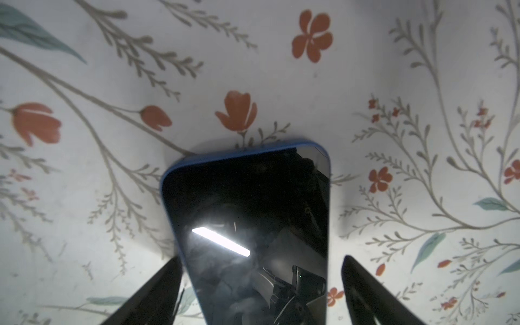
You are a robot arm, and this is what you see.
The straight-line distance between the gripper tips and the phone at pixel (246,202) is 4 cm.
